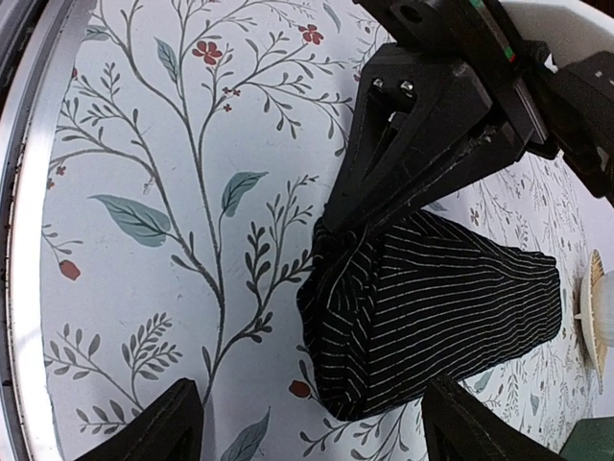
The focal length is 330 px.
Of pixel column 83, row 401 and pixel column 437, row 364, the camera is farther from pixel column 437, row 364.
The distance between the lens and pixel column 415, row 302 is 6.3 inches.
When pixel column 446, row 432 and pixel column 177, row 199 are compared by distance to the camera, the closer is pixel column 446, row 432.
